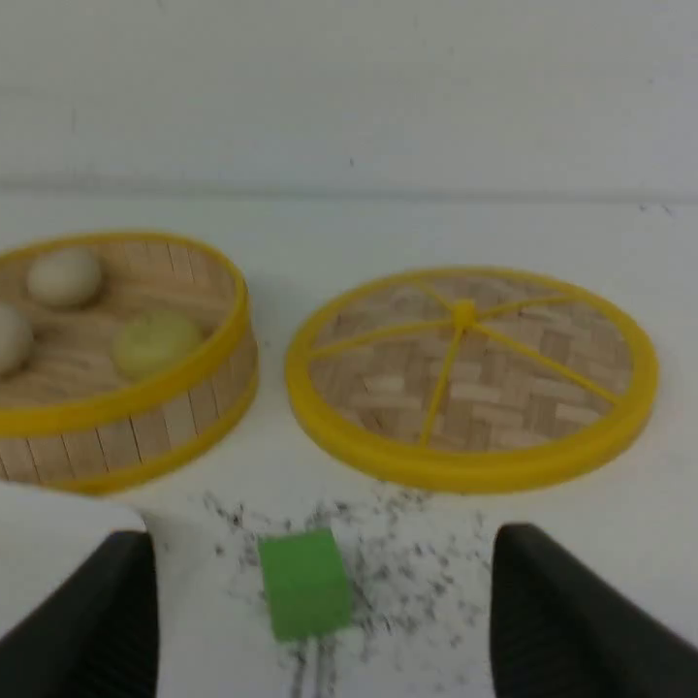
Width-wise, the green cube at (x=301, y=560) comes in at 0.04 meters.
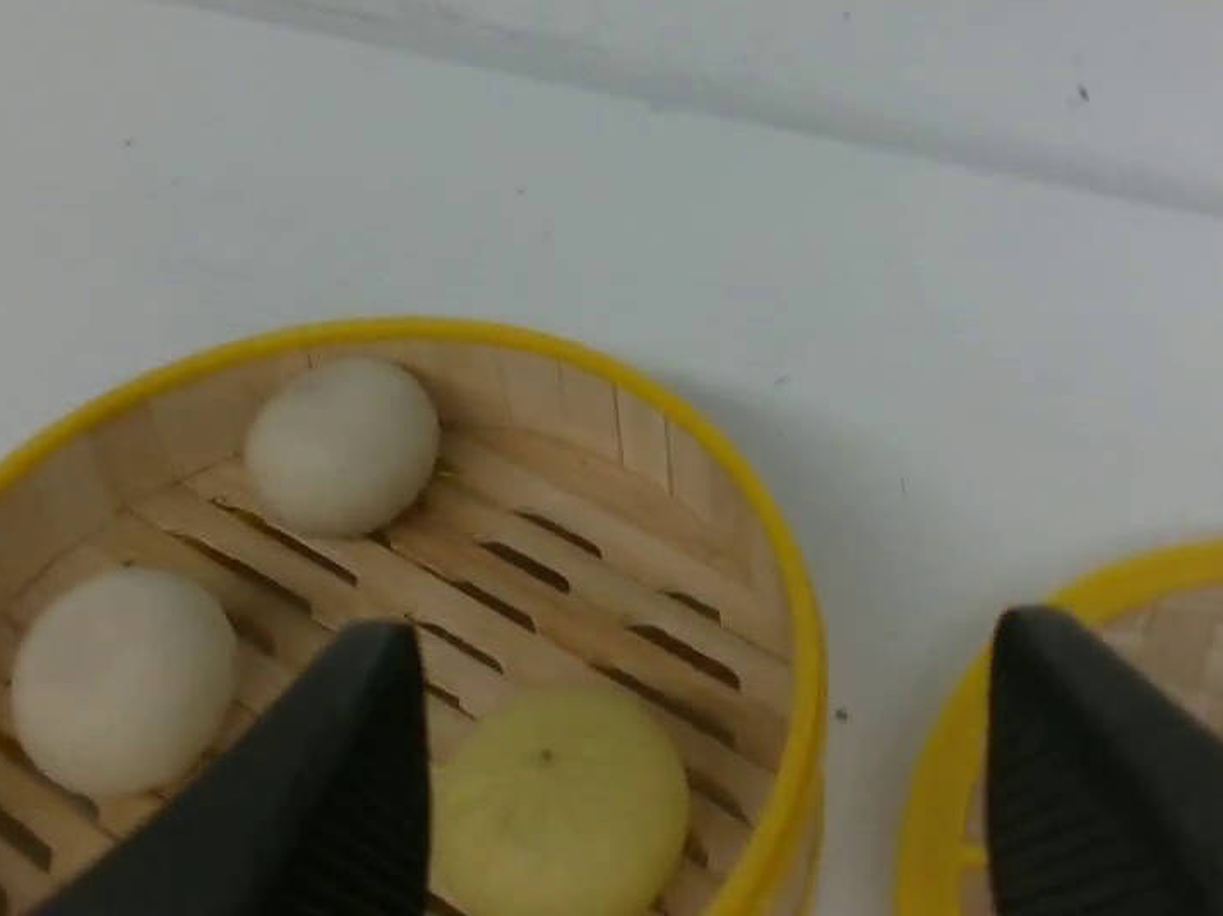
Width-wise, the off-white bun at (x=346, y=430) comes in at 0.05 meters.
